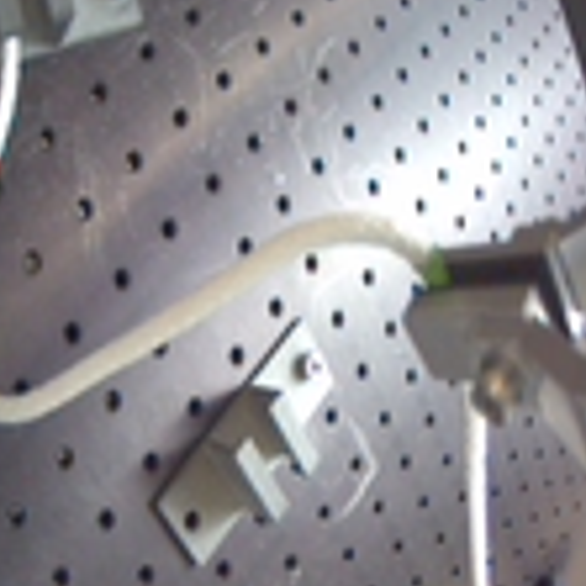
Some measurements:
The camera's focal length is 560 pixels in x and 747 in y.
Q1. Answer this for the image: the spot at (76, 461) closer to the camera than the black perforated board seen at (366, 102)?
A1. yes

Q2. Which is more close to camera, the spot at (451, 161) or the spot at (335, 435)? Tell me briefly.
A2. The spot at (335, 435).

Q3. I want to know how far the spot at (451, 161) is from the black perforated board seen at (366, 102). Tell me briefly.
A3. Just about 6.7 centimeters.

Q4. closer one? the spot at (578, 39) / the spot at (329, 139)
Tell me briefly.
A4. The spot at (329, 139) is the nearer one.

